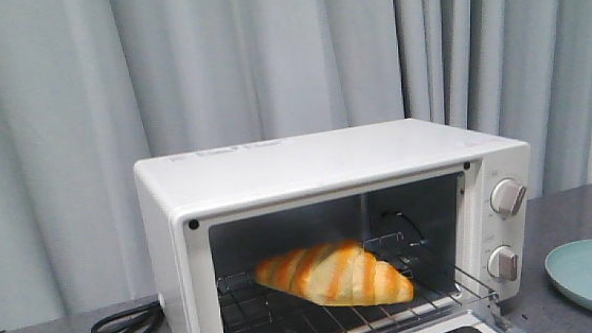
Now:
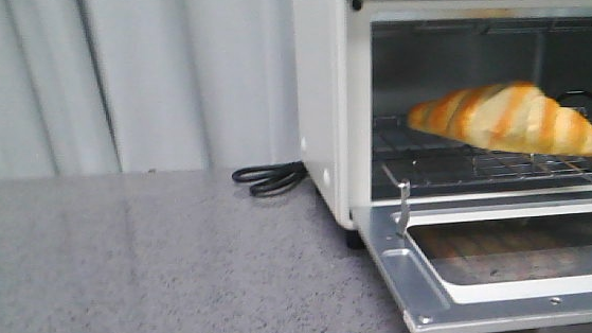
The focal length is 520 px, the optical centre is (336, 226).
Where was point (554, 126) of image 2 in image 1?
[373, 284]
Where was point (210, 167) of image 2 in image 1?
[65, 315]
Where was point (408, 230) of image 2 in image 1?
out of view
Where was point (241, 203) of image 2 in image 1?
out of view
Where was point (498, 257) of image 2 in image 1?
out of view
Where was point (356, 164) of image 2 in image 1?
out of view
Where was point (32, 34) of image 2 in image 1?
out of view
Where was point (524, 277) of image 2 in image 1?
out of view
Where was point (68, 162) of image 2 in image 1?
out of view
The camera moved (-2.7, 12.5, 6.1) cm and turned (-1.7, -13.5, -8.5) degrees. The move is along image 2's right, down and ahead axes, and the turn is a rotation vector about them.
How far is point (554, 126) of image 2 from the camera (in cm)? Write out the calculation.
Match in image 1: (373, 284)
Lens distortion: small
With the camera's turn undone = (373, 284) rotated by (1.7, 13.5, 8.5) degrees = (491, 285)
Disparity in y = 285 - 126 = 159 px
Pixels from centre = 285 - 226 = 59 px
Depth = (focal length * move down - pixels from centre * move ahead) / disparity = (520 * 12.5 - 59 * 6.1) / 159 = (6500 - 359.9) / 159 = 6140.1 / 159 = 38.6 cm
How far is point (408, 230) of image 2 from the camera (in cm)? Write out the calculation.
Match in image 1: out of view, so can't triangulate
Depth by eye: about 38.1 cm
